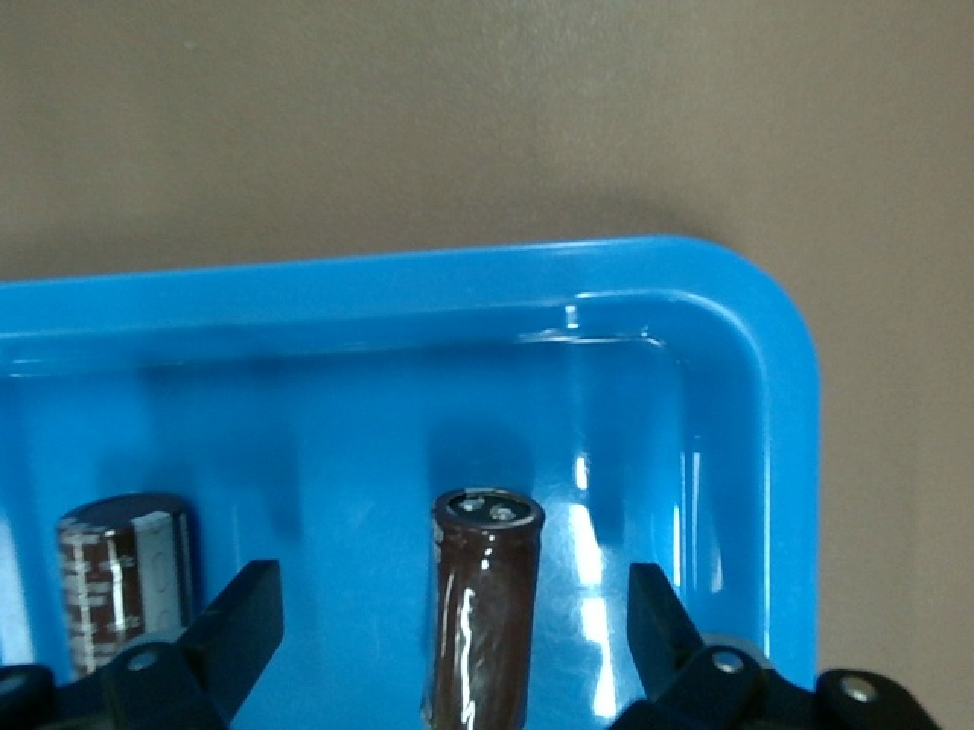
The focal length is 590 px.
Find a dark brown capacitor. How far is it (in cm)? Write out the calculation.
Location: (484, 528)
Edges: (436, 607), (532, 612)
Apparent size = sqrt((532 - 436)^2 + (612 - 607)^2) = 96 px
Real size ≈ 2.3 cm
Distance = focal length * real size / apparent size = 590 * 2.3 / 96 = 14.1 cm
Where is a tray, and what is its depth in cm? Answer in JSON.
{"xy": [627, 380], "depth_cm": 16.3}
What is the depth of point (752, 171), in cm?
15.7
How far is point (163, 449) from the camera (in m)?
0.17
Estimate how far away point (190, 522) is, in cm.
17.4
